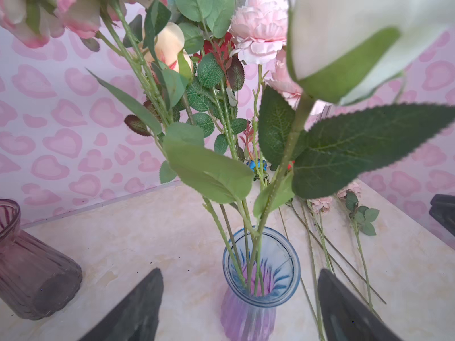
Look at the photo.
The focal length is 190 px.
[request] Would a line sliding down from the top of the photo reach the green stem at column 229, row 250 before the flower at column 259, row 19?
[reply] no
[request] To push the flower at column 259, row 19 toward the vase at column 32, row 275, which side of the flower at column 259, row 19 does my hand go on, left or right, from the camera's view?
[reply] right
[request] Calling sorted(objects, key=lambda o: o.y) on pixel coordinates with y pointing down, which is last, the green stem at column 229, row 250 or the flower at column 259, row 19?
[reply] the green stem
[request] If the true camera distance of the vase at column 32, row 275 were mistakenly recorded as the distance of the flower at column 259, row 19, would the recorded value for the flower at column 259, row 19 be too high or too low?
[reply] too high
